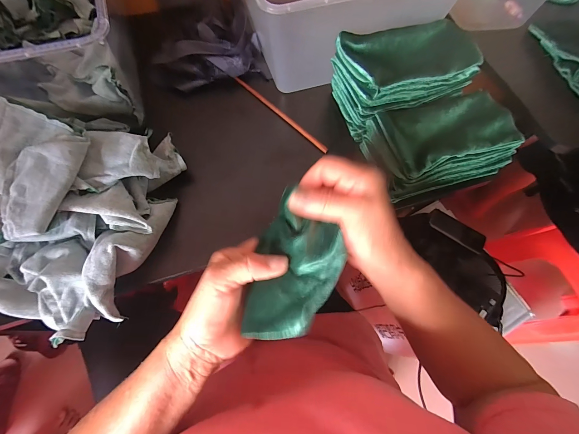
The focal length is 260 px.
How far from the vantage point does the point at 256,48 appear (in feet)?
1.44

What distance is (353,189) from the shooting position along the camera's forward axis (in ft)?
0.77

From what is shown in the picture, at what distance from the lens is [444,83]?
349mm

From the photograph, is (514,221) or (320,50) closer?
(320,50)

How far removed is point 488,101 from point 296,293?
1.188 feet

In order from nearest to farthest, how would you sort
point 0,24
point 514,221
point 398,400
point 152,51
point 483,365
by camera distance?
point 398,400 < point 483,365 < point 0,24 < point 152,51 < point 514,221

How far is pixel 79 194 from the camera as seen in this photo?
0.29 meters

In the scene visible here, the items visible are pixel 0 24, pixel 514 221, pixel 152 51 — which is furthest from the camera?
pixel 514 221

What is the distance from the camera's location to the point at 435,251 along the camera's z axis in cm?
60.6

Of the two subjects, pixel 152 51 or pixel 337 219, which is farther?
pixel 152 51

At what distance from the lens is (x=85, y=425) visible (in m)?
0.23

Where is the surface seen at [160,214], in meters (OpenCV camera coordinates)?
(-0.155, -0.004, 0.319)

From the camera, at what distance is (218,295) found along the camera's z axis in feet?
0.73

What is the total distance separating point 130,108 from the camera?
13.92 inches

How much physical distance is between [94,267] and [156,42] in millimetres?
381

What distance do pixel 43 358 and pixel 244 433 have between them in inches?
46.85

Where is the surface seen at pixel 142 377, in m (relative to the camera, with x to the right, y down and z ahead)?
(-0.128, 0.140, 0.229)

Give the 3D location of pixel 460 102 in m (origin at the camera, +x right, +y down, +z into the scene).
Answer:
(0.231, -0.155, 0.356)

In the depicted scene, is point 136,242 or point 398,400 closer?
point 398,400

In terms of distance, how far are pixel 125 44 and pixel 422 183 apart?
48.1 centimetres

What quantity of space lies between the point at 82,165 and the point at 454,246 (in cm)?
67.9

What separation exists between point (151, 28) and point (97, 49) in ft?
0.57

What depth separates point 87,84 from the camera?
0.32 m
